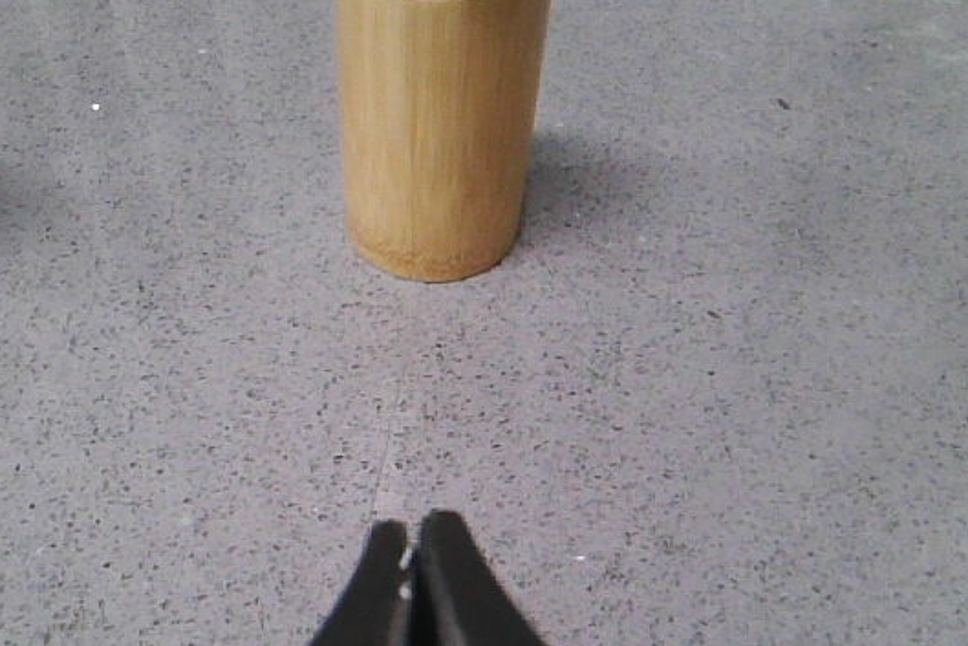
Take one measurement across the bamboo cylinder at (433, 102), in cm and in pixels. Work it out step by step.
Actual size ≈ 7.6 cm
Endpoints: (339, 102), (537, 102)
Size in the image = 537 - 339 = 198 px
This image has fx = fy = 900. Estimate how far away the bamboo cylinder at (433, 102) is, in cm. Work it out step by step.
Distance from the camera = focal length × actual size / size in the image = 900 × 7.6 / 198 = 34.5 cm
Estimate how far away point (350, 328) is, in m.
0.369
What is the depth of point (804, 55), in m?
0.524
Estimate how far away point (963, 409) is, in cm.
34.7
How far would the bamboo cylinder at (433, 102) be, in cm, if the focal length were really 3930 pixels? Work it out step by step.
Distance from the camera = focal length × actual size / size in the image = 3930 × 7.6 / 198 = 150.8 cm
